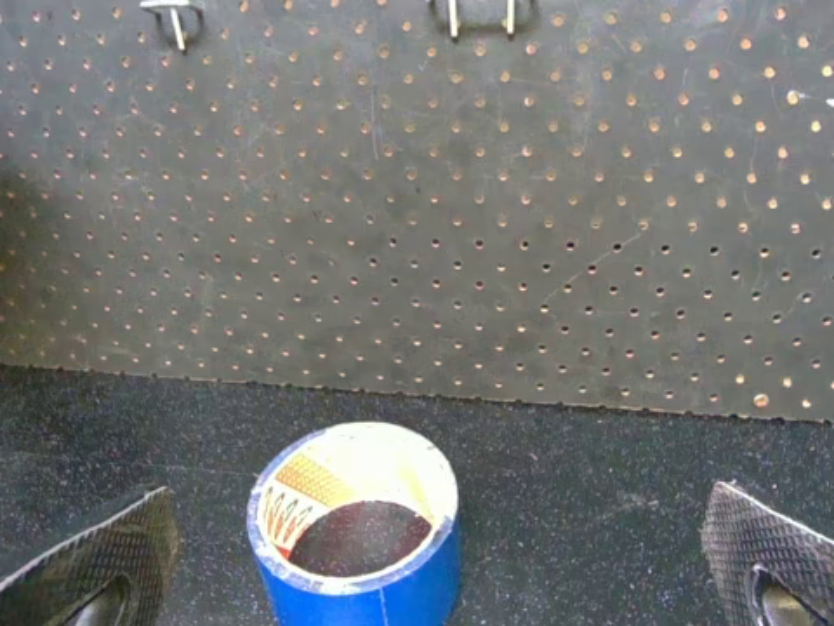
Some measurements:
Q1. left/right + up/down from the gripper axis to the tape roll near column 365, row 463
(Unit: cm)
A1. Left 4.0 cm, down 12.1 cm.

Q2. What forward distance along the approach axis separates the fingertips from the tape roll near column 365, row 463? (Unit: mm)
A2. 138 mm.

